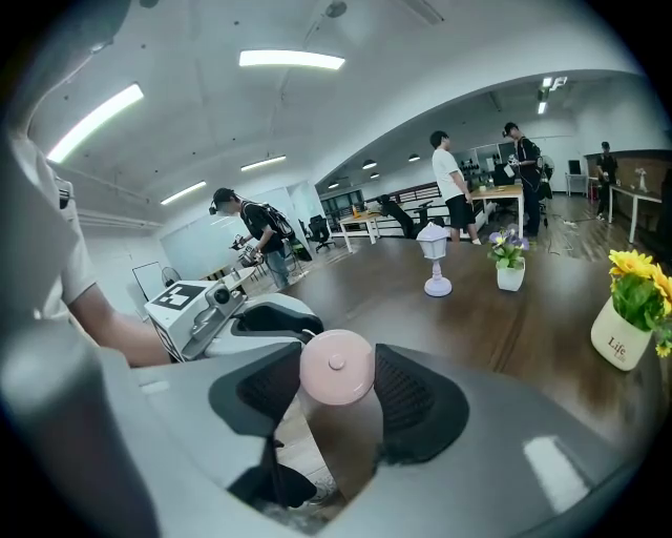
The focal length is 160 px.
Checking pixel 351,294 against the case at 336,367, the one with less depth is the case at 336,367.
Between pixel 314,140 and pixel 332,194, the one that comes first in depth is pixel 314,140.
A straight line from pixel 332,194 to the case at 336,367 would be 5.65 m long.
Between pixel 290,147 and pixel 399,231, the one lying at greater depth is pixel 290,147.
Between pixel 350,338 and pixel 377,294, the greater distance from the camera belongs to pixel 377,294.
The 3D distance between pixel 290,147 and pixel 314,140 comes to 0.80 m.
